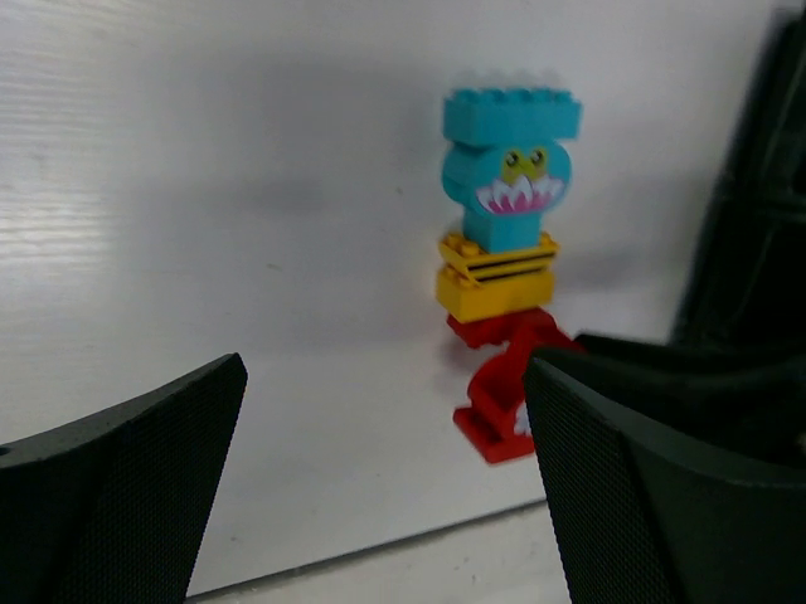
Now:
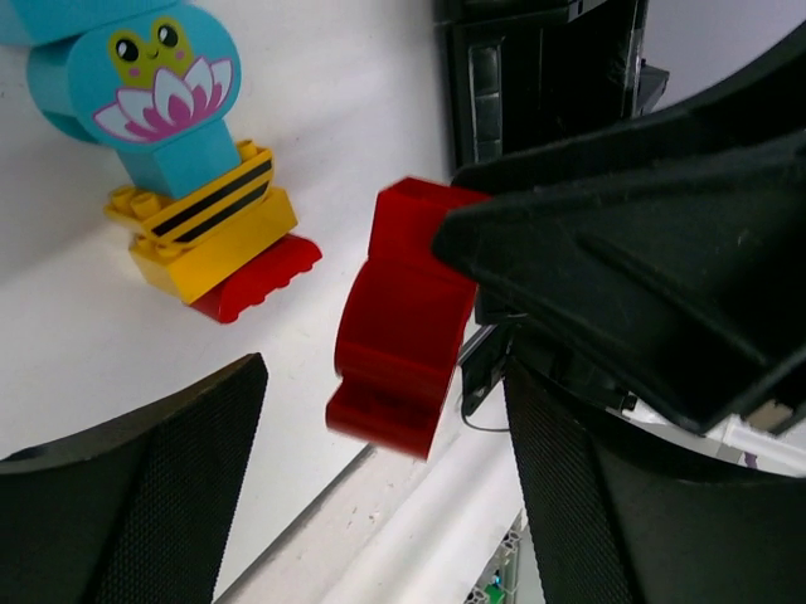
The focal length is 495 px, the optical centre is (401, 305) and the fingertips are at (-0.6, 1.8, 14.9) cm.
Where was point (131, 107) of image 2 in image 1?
[497, 191]
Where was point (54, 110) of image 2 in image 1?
[453, 178]
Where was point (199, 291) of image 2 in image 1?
[469, 318]
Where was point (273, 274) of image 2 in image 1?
[515, 330]
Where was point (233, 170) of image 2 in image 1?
[529, 249]
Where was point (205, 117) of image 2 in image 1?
[532, 210]
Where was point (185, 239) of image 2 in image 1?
[480, 281]
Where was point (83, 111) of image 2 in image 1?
[471, 185]
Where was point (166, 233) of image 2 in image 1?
[473, 272]
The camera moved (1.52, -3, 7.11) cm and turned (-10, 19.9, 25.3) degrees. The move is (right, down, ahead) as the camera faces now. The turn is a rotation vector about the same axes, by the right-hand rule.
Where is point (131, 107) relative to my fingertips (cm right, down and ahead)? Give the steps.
Same point in image 1: (497, 191)
Lens distortion: small
With the camera's turn undone = (497, 191) rotated by (10, -19.9, -25.3) degrees = (246, 101)
Disparity in x = 246 - 131 = 115 px
Pixels from centre = 246 - 401 = -155 px
Depth = (focal length × move right - pixels from centre × move ahead) / disparity = (495 × 1.52 - (-155) × 7.11) / 115 = (752.4 - (-1102.05)) / 115 = 1854.45 / 115 = 16.1 cm
Right of the camera = (x - centre x) × depth / focal length = (131 - 401) × 16.1 / 495 = -8.8 cm
Down from the camera = (y - centre y) × depth / focal length = (107 - 305) × 16.1 / 495 = -6.4 cm
Offset = (right, down, depth) - fingertips = (-8.8, -6.4, 16.1) - (-0.6, 1.8, 14.9) = (-8.2, -8.2, 1.2) cm
Between the fingers? no
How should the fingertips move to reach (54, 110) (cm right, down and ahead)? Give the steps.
Same point in image 1: (453, 178)
Lens distortion: small
With the camera's turn undone = (453, 178) rotated by (10, -19.9, -25.3) degrees = (194, 103)
Disparity in x = 194 - 54 = 140 px
Pixels from centre = 194 - 401 = -207 px
Depth = (focal length × move right - pixels from centre × move ahead) / disparity = (495 × 1.52 - (-207) × 7.11) / 140 = (752.4 - (-1471.77)) / 140 = 2224.17 / 140 = 15.9 cm
Right of the camera ≈ -11.3 cm
Down from the camera ≈ -6.4 cm
Offset = (right, down, depth) - fingertips = (-11.3, -6.4, 15.9) - (-0.6, 1.8, 14.9) = (-10.7, -8.2, 1.0) cm
Between the fingers? no
